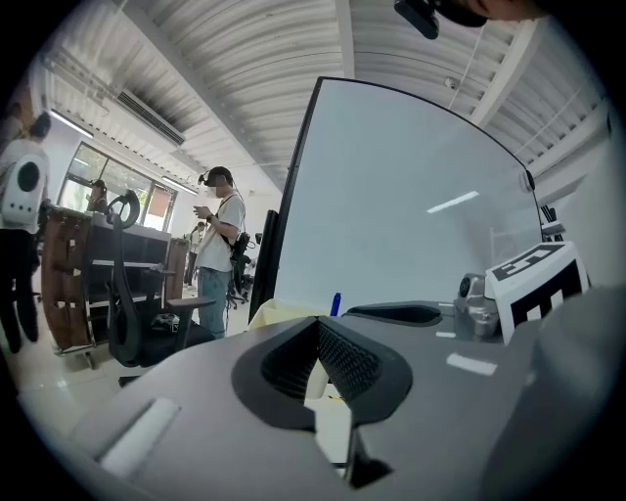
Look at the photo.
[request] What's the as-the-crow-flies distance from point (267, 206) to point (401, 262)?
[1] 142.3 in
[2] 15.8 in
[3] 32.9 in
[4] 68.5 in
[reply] [1]
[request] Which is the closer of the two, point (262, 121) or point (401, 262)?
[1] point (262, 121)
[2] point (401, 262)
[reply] [2]
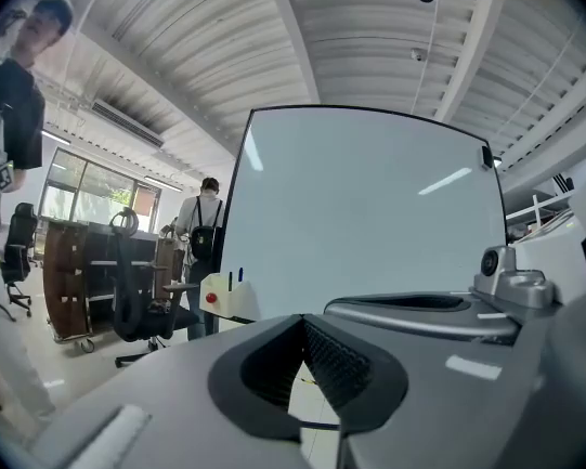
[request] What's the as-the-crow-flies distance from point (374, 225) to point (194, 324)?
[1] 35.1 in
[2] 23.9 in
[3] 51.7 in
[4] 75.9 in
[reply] [3]
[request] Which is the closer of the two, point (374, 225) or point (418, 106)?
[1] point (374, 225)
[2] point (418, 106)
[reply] [1]
